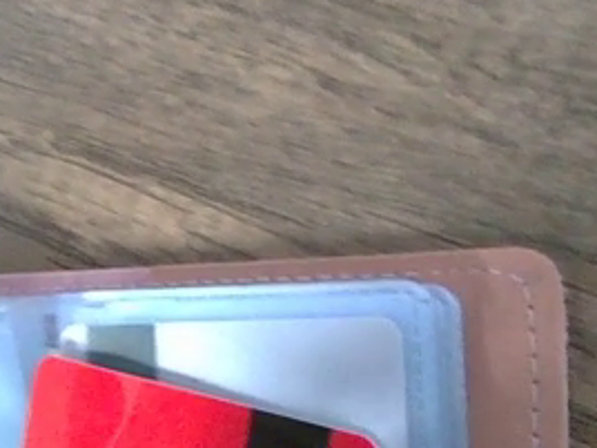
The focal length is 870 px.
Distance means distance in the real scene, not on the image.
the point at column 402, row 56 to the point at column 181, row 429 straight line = 5.8 cm
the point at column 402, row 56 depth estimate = 11.5 cm
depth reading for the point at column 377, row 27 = 11.7 cm
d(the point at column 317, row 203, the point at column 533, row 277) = 3.0 cm
